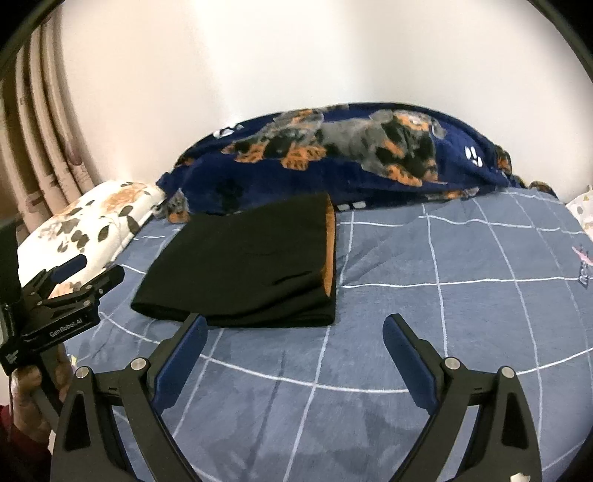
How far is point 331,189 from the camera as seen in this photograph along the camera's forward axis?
35.9 cm

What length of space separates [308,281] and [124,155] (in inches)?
33.42

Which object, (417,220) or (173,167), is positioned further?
(173,167)

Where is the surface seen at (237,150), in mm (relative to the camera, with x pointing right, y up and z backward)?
(-119, 208, -425)

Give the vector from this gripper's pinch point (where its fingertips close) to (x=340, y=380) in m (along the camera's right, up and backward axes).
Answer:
(0.039, -0.080, -0.053)

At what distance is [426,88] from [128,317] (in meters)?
0.73

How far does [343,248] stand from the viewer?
1.020ft

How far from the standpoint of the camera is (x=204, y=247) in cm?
35.1

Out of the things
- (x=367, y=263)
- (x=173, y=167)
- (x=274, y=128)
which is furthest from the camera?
(x=173, y=167)

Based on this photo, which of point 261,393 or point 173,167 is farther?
point 173,167

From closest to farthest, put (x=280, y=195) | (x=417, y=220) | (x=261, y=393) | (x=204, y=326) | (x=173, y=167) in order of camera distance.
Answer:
(x=204, y=326), (x=261, y=393), (x=417, y=220), (x=280, y=195), (x=173, y=167)

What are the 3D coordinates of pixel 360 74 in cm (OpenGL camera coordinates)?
(13.8, 38.2, -36.6)

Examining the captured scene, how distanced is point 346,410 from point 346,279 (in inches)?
6.04

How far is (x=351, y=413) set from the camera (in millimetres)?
156

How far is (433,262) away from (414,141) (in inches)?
8.03

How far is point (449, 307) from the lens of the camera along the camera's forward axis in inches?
8.06

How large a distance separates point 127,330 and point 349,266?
350mm

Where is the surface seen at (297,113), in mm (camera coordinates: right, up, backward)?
(4, 306, -436)

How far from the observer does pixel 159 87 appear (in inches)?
17.47

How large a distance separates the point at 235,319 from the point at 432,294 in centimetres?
22.4

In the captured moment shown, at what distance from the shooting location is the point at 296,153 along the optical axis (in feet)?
1.21

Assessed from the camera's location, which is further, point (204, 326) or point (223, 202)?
point (223, 202)

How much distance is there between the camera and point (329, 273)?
247mm

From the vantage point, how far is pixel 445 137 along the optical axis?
31.3 centimetres

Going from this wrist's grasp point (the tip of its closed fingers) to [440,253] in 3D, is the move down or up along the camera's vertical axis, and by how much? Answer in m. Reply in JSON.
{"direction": "up", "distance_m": 0.036}

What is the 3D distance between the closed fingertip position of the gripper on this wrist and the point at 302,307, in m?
0.11

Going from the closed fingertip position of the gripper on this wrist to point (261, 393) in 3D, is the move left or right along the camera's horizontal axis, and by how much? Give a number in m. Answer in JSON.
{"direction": "left", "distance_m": 0.033}
